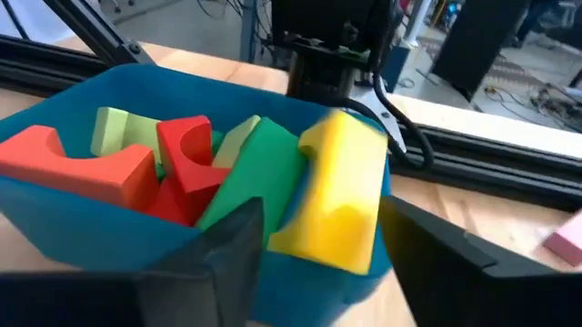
Operator: Is the strip of image to the left of the teal tray at (83, 231) wider than the strip to its right?
Robot: No
Operator: To get the teal tray at (83, 231) out of the picture by the longest sideways route, do I slide it right or left?
Robot: Right
